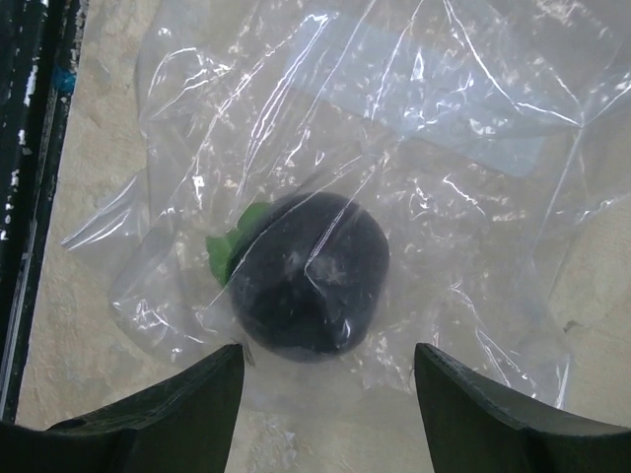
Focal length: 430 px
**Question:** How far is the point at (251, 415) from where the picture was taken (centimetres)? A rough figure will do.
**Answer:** 21

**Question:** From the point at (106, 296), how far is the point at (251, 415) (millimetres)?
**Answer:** 91

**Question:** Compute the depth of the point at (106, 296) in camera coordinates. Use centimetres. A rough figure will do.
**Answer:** 21

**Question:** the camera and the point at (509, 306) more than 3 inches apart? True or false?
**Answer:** True.

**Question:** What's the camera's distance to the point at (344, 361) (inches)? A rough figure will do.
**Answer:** 8

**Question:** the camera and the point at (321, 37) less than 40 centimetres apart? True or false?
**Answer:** True.

